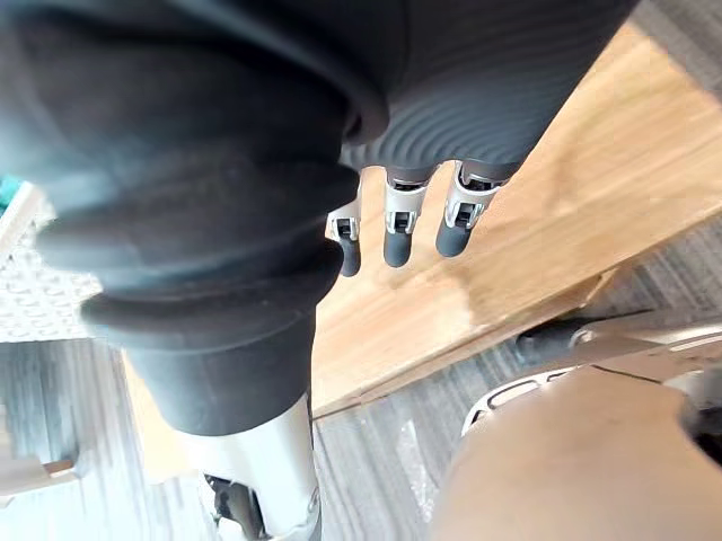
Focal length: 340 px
Q: Is the camera closer to the spot at pixel [382, 481] than to the spot at pixel [84, 463]? Return a boolean.
A: True
Q: Depth estimate for the spot at pixel [116, 400], please. Write numbers in words.
A: One hundred fourteen centimetres
Q: How far away does the spot at pixel [407, 406] sit from the point where this was shot? Write numbers in words.
A: Sixty-eight centimetres
Q: How far off is the spot at pixel [527, 104] from whoever took this picture? Write numbers in words.
A: Seven centimetres
Q: Between the spot at pixel [474, 131] and the spot at pixel [362, 506], which is further from where the shot was taken?
A: The spot at pixel [362, 506]
Q: The spot at pixel [116, 400] from the spot at pixel [362, 506], distance? Write numbers in words.
A: Ninety-two centimetres
